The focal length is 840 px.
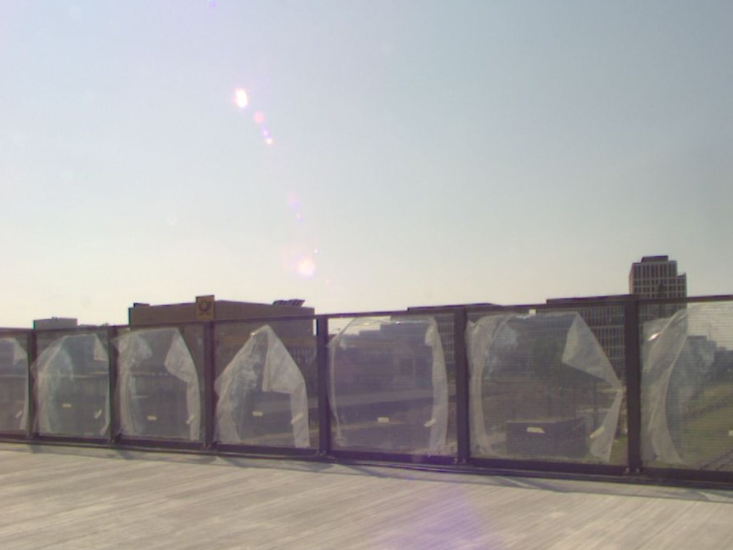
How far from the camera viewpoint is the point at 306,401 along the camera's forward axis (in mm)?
11010

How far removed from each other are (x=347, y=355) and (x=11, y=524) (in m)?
4.79

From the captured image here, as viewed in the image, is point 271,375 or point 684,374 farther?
point 271,375

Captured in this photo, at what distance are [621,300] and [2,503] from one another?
6.63 meters

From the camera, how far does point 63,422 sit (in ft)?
45.1

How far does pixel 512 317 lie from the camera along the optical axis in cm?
959

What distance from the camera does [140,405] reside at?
41.8 ft

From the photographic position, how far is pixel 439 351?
10022 mm

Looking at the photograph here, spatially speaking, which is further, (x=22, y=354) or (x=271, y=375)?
(x=22, y=354)

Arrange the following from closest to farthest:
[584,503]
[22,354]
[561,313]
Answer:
[584,503] < [561,313] < [22,354]

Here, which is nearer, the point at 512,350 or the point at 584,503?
the point at 584,503

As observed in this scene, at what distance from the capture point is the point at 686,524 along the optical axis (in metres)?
6.52

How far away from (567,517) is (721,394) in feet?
8.30

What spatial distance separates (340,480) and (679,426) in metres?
3.60

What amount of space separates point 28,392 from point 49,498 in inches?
248

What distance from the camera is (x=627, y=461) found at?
8.84 meters

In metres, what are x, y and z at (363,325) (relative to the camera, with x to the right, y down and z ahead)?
(-0.05, 0.63, 10.64)

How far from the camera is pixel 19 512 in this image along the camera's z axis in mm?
7616

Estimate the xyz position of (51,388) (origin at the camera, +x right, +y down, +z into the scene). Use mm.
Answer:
(-5273, 1834, 13844)

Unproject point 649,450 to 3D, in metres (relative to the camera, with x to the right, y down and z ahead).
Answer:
(2.95, 1.76, 8.58)

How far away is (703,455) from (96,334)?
9.18 metres

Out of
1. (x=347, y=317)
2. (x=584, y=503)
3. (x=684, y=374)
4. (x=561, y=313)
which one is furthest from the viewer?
(x=347, y=317)

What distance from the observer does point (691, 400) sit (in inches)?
335
